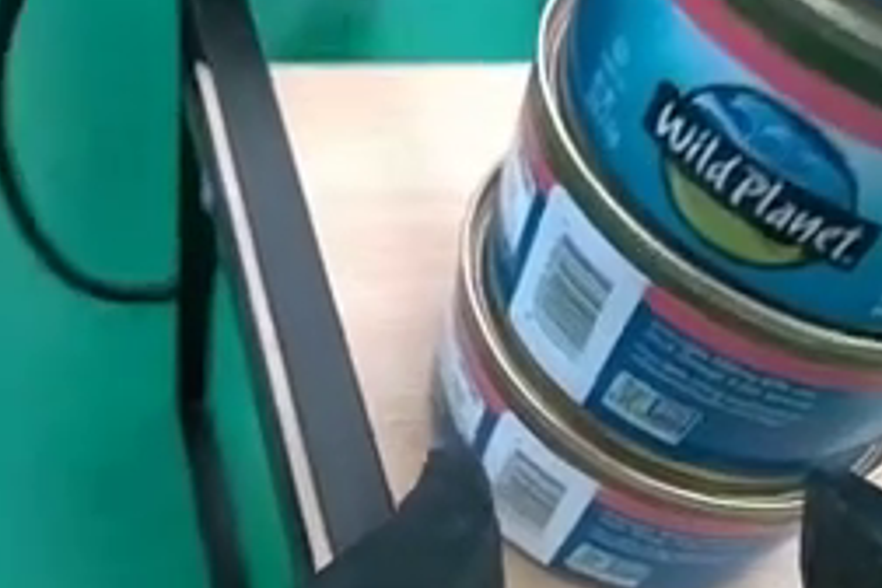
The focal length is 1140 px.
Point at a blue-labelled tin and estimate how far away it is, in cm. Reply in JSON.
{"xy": [652, 530], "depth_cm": 18.2}
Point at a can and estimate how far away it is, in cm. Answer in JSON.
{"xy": [855, 166], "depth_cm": 12.0}
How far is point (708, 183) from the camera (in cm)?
13.2
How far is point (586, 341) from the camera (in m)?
0.16
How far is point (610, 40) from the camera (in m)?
0.14
